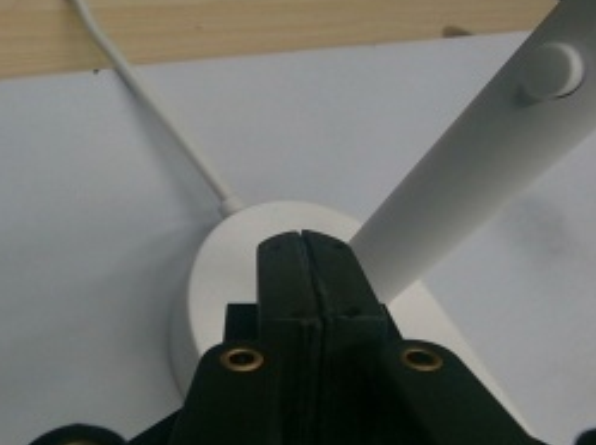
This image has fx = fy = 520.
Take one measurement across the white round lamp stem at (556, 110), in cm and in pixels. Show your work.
Actual span ~ 2.1 cm
Edge pixels: (511, 58), (581, 140)
Apparent span = sqrt((581 - 511)**2 + (140 - 58)**2) = 108 px
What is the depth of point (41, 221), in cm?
19.8
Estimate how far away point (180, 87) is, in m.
0.27
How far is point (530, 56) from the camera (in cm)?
9.3
